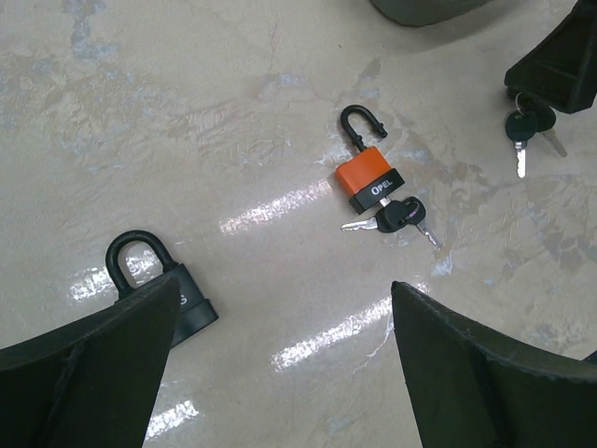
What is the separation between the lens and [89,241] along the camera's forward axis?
264mm

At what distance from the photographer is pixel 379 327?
30.2 cm

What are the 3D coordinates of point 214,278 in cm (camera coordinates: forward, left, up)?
(27.9, 6.9, -4.0)

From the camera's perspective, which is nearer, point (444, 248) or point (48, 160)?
point (48, 160)

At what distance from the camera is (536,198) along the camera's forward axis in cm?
35.2

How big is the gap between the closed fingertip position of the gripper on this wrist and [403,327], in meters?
0.049

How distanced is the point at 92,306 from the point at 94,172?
0.325 feet

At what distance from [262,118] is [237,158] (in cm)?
4.1

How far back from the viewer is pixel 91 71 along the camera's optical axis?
10.99 inches

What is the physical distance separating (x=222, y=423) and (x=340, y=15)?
0.358 metres

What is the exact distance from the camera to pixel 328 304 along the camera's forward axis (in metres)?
0.295

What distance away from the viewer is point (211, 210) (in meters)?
0.285

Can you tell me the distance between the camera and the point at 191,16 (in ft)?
0.990

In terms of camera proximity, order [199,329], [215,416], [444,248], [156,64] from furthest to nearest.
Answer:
[444,248]
[156,64]
[215,416]
[199,329]

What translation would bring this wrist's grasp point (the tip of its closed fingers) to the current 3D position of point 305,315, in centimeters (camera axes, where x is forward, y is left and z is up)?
(14.2, -0.9, -4.6)

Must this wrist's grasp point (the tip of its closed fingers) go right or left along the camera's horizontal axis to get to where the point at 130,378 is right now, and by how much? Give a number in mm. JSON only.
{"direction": "left", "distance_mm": 42}

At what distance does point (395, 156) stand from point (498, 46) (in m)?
0.173

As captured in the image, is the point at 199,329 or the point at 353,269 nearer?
the point at 199,329

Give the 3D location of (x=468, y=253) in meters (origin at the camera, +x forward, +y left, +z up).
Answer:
(0.329, -0.149, -0.024)

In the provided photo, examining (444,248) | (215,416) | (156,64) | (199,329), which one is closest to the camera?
(199,329)

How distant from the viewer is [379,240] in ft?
1.022

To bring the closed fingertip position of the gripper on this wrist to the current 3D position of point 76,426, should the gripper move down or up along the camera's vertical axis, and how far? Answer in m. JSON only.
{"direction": "down", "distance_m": 0.020}

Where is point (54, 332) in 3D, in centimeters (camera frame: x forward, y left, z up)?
(8.8, 6.1, -2.6)

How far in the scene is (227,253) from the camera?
0.283 metres

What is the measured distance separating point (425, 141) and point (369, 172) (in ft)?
0.258

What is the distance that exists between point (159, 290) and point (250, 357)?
17.0 cm
